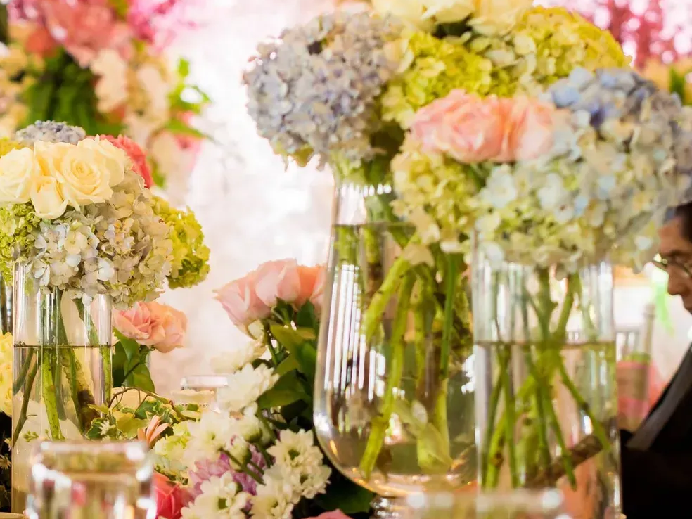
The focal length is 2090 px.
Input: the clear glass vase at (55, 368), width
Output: 11.1 cm
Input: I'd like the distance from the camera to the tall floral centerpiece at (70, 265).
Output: 231.5 cm
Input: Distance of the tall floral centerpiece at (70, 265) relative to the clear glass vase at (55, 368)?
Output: 12.9 cm
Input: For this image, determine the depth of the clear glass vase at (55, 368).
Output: 236.7 cm
